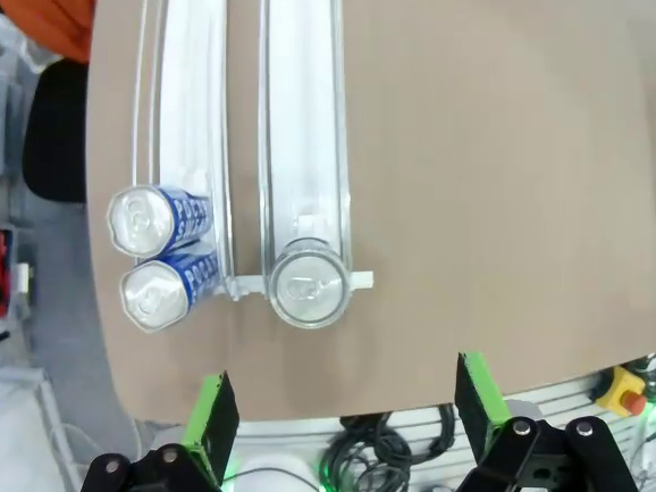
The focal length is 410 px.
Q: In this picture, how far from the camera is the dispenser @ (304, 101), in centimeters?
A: around 40.0cm
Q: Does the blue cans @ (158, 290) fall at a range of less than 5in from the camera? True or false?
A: false
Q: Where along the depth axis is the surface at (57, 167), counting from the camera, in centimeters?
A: around 86.0cm
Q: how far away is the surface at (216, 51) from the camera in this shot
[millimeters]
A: around 390mm
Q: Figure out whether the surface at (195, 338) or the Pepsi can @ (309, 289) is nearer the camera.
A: the Pepsi can @ (309, 289)
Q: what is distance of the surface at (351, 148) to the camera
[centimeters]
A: around 41.1cm
